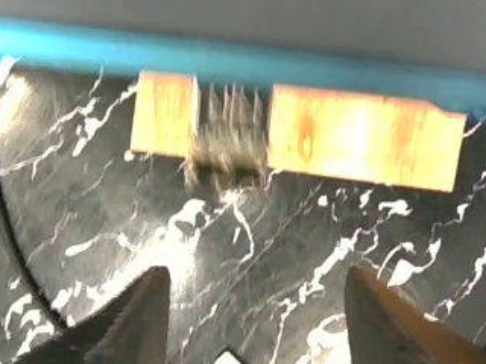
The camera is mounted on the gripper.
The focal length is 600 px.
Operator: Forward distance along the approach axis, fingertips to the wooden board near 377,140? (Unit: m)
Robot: 0.210 m from the fingertips.
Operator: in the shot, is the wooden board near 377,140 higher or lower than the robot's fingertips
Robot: The wooden board near 377,140 is higher in the shot.
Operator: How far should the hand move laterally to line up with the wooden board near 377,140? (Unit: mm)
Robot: 79 mm to the right, more or less.
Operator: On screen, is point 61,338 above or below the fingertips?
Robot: In the frame, point 61,338 is below the fingertips.
